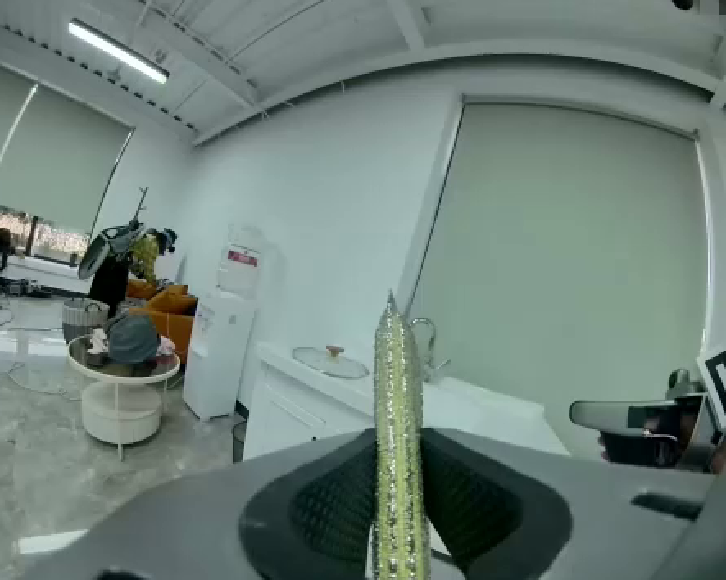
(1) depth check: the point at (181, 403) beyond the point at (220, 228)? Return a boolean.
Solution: False
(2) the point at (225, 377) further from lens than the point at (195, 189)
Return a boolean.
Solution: False
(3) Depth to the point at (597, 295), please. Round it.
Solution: Roughly 3 feet.
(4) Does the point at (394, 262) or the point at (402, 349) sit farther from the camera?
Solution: The point at (394, 262) is the more distant one.
